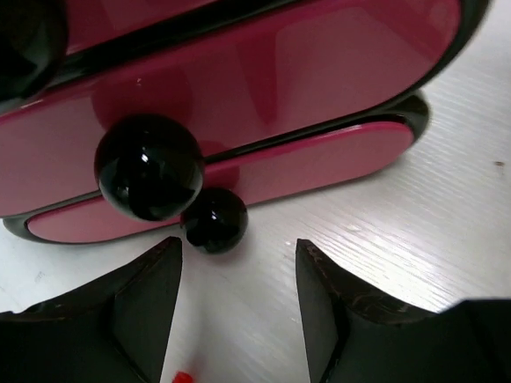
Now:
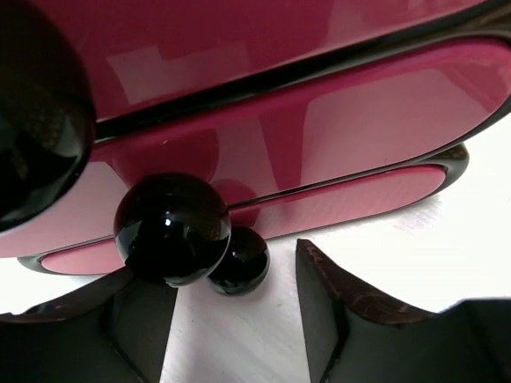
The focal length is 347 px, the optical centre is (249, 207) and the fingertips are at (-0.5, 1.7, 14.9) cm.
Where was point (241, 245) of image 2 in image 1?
[221, 205]
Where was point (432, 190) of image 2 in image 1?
[400, 151]
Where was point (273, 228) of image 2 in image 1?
[253, 192]
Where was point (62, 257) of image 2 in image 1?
[49, 219]
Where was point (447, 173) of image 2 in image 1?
[412, 127]
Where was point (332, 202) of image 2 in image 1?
[308, 160]
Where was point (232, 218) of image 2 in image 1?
[210, 174]
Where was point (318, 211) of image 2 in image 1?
[296, 173]
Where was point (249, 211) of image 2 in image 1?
[228, 170]
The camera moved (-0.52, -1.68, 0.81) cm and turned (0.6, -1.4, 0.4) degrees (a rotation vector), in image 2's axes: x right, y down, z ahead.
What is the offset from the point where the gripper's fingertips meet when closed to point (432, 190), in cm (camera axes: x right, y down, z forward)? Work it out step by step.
Match in image 1: (400, 151)
Lens distortion: small
Without the rotation = (400, 151) rotated by (-0.6, 1.4, -0.4) degrees = (410, 153)
Disparity in y = 153 - 190 = -37 px
Pixels from centre = 153 - 207 = -54 px
Depth = (focal length * move down - pixels from centre * move ahead) / disparity = (347 * (-1.68) - (-54) * 0.81) / (-37) = (-582.96 - (-43.74)) / (-37) = -539.22 / (-37) = 14.6 cm
Right of the camera = (x - centre x) * depth / focal length = (432 - 249) * 14.6 / 347 = 7.7 cm
Down from the camera = (y - centre y) * depth / focal length = (190 - 207) * 14.6 / 347 = -0.7 cm
Offset = (right, down, depth) - fingertips = (7.7, -0.7, 14.6) - (-0.5, 1.7, 14.9) = (8.2, -2.4, -0.3) cm
Between the fingers? no
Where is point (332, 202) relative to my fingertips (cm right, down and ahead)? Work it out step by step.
Match in image 1: (308, 160)
Lens distortion: small
Without the rotation = (308, 160) rotated by (-0.6, 1.4, -0.4) degrees = (316, 163)
Disparity in y = 163 - 202 = -39 px
Pixels from centre = 163 - 207 = -44 px
Depth = (focal length * move down - pixels from centre * move ahead) / disparity = (347 * (-1.68) - (-44) * 0.81) / (-39) = (-582.96 - (-35.64)) / (-39) = -547.32 / (-39) = 14.0 cm
Right of the camera = (x - centre x) * depth / focal length = (332 - 249) * 14.0 / 347 = 3.3 cm
Down from the camera = (y - centre y) * depth / focal length = (202 - 207) * 14.0 / 347 = -0.2 cm
Offset = (right, down, depth) - fingertips = (3.3, -0.2, 14.0) - (-0.5, 1.7, 14.9) = (3.8, -1.9, -0.9) cm
Between the fingers? no
